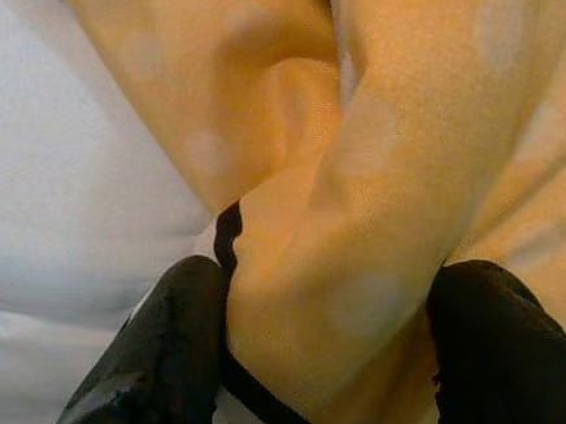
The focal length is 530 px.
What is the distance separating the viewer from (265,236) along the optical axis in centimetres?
8.7

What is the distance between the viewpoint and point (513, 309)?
7.3 cm

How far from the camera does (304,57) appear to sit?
0.107m

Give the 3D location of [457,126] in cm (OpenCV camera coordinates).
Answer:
(2.3, -1.1, 7.0)

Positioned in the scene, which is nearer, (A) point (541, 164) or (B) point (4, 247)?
(A) point (541, 164)

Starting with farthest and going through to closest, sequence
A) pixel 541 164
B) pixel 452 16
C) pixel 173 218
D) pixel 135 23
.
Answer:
pixel 173 218 → pixel 135 23 → pixel 541 164 → pixel 452 16

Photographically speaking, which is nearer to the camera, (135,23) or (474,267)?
(474,267)

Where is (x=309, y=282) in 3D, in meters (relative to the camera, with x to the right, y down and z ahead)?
(0.004, 0.010, 0.075)

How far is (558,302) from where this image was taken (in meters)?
0.099

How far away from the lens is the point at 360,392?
0.085m

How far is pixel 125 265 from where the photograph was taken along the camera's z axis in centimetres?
14.6

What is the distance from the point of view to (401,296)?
0.254ft

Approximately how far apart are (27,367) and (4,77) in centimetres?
8.5

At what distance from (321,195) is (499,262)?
3.9 centimetres

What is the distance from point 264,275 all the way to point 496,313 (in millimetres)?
34

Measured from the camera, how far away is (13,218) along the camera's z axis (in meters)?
0.142

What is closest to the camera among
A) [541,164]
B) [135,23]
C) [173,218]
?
[541,164]

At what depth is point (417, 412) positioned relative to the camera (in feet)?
0.304

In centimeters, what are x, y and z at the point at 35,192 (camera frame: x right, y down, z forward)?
(-6.5, -0.5, 14.1)

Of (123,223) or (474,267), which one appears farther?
(123,223)

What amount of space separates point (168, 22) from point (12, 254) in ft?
0.259

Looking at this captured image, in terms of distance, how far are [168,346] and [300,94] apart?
0.184ft
